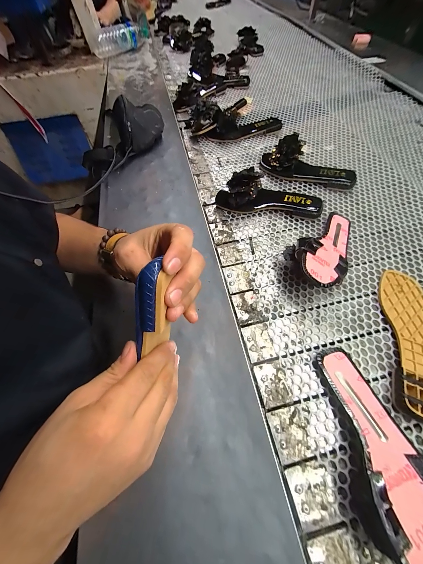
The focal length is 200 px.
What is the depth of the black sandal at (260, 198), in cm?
47.8
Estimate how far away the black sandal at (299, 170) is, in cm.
52.8
